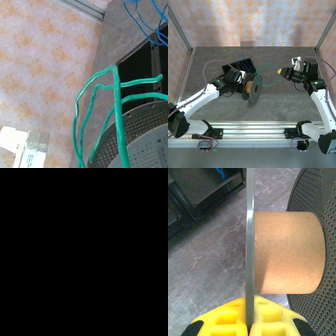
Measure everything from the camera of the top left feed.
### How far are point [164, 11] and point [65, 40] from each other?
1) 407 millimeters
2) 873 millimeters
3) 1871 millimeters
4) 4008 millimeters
1

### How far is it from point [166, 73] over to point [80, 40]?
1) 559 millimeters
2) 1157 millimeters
1

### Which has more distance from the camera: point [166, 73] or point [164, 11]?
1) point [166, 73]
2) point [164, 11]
2

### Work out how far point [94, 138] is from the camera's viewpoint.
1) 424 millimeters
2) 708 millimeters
2

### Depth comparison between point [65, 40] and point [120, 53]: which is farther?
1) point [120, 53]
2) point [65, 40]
2

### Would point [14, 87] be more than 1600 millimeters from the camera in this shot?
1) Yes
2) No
2

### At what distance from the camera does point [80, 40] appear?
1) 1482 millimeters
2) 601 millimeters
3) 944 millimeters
3

